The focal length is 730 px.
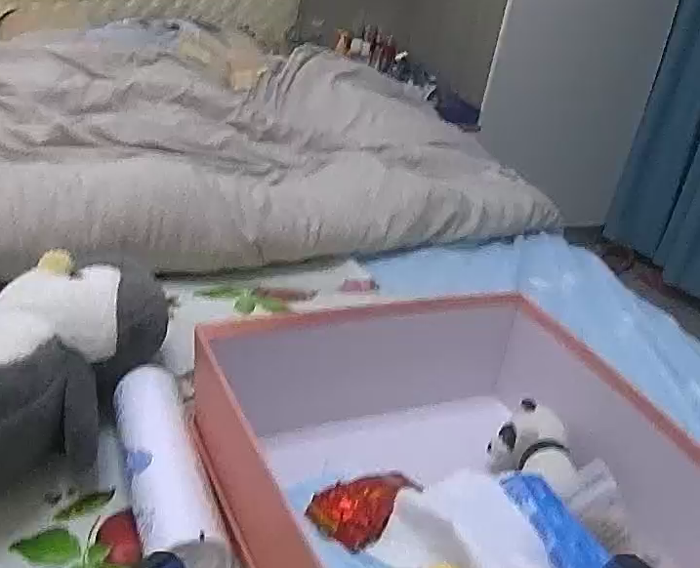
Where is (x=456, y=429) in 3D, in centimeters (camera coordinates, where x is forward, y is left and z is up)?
(66.9, -9.9, -13.5)

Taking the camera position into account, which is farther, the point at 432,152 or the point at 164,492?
the point at 432,152

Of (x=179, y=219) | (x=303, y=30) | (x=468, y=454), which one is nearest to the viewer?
(x=468, y=454)

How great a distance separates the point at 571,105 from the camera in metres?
2.269

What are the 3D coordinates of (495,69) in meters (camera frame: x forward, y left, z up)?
(2.063, -0.415, 0.639)

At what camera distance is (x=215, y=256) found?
2.729 feet

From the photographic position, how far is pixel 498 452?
0.604 metres

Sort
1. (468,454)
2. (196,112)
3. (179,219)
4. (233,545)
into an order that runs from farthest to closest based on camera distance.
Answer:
(196,112)
(179,219)
(468,454)
(233,545)

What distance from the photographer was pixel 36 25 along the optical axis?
174.5 cm

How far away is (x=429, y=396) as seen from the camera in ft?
2.260

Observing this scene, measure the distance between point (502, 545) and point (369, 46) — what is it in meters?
2.044

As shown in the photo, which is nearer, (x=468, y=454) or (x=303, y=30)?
(x=468, y=454)

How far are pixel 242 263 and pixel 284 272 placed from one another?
2.25 inches

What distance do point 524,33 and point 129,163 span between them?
1.527m

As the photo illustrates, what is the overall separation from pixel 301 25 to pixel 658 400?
178.8cm

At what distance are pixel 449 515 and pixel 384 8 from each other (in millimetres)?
2109

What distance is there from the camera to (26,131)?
0.992 meters

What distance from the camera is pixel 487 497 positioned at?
50.6 centimetres

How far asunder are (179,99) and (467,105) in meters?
1.222

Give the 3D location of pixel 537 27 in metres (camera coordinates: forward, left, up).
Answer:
(2.050, -0.542, 0.781)

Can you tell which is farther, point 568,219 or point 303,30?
point 568,219

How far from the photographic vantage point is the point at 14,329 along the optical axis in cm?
52.9

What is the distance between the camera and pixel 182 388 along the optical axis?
63.6 cm
